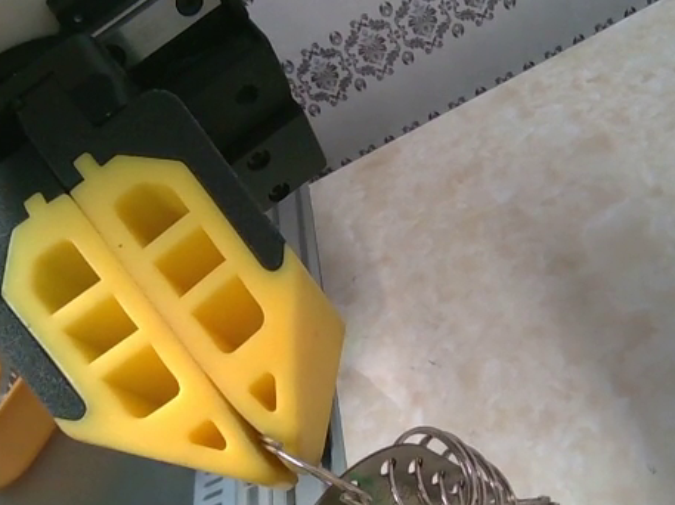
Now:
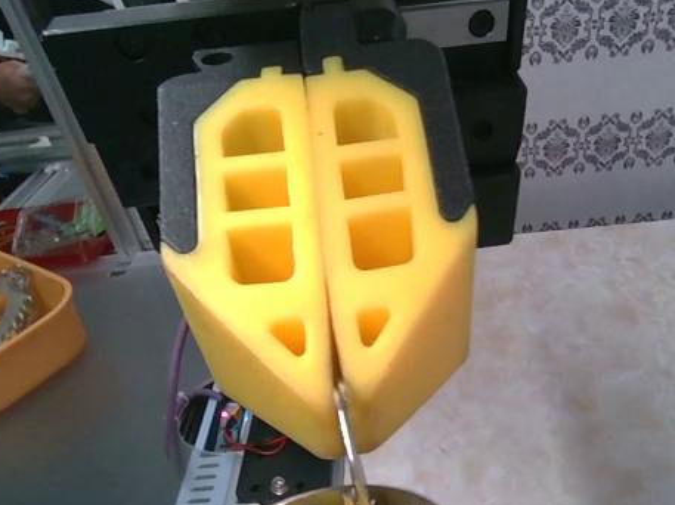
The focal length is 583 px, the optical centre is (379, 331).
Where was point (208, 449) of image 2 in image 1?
hidden
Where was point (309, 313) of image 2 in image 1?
moved
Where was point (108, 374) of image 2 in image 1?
hidden
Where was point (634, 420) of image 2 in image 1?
[630, 257]
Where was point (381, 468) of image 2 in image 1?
[377, 403]
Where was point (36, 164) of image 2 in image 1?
hidden
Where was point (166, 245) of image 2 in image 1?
moved
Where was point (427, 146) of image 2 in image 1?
moved
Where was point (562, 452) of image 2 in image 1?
[557, 321]
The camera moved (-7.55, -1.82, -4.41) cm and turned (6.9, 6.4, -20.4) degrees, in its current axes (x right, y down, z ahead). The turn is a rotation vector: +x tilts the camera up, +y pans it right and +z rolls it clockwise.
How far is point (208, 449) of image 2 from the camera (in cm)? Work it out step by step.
Same point in image 1: hidden, so can't triangulate
Depth by eye: about 48.2 cm
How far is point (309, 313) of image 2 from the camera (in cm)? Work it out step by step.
Same point in image 1: it moved, so can't triangulate
Depth by eye: about 8.7 cm
